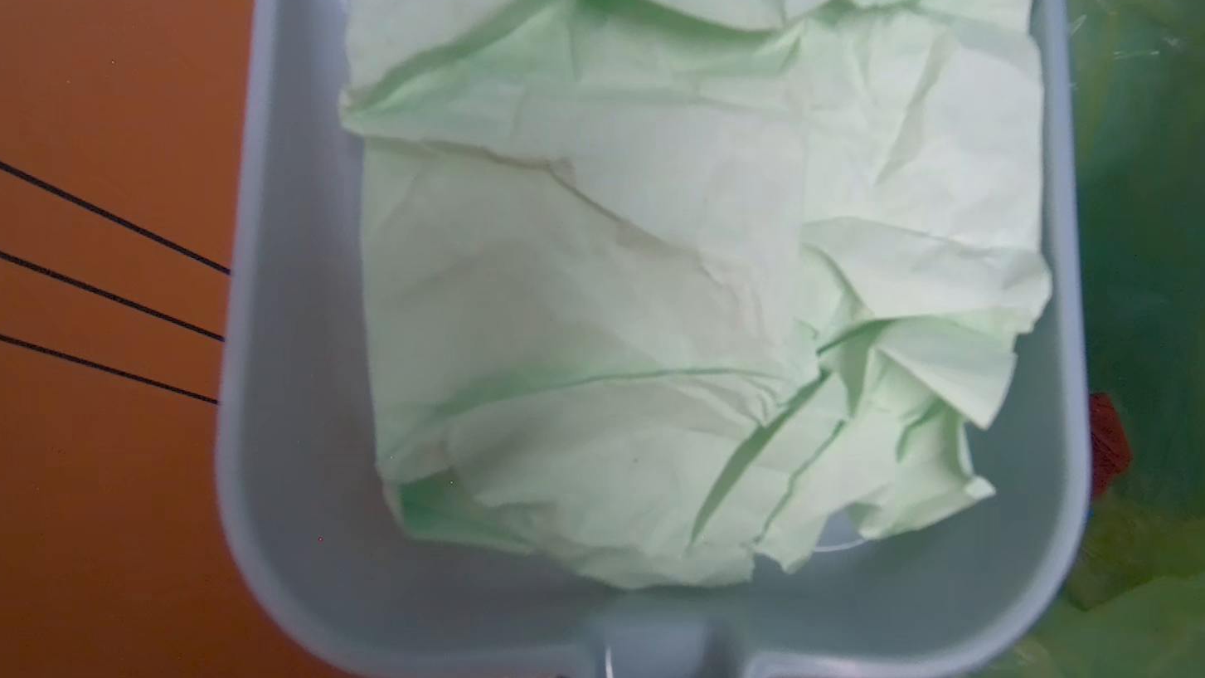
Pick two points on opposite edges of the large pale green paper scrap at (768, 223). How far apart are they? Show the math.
Real span ~ 10.8 cm
Edge pixels: (362, 223), (1039, 223)
Span in pixels = 1039 - 362 = 677 px
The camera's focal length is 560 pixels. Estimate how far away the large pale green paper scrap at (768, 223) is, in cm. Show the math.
Distance = focal length * real span / span in pixels = 560 * 10.8 / 677 = 8.9 cm
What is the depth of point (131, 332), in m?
0.270
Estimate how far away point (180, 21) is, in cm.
21.6
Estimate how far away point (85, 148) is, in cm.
22.3
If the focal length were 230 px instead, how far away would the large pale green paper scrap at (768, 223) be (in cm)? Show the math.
Distance = focal length * real span / span in pixels = 230 * 10.8 / 677 = 3.7 cm
